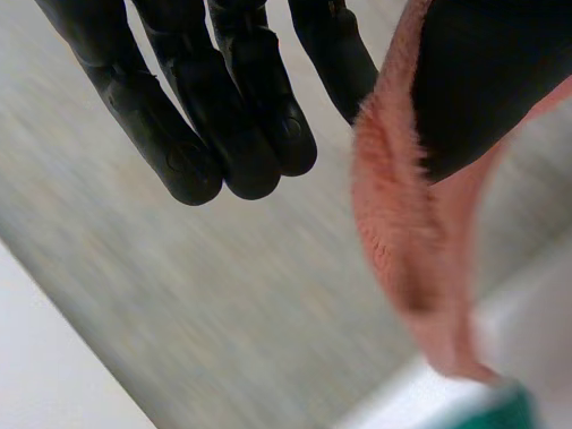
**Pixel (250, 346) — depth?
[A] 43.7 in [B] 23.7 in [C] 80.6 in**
B

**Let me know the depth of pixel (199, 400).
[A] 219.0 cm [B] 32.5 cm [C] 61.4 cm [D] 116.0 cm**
C

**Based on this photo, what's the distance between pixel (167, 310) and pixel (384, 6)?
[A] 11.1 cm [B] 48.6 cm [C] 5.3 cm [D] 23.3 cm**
B

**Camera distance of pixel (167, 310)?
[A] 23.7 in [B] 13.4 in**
A

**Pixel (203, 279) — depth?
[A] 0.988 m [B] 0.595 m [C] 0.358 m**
B

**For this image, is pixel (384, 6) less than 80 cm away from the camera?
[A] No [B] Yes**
B

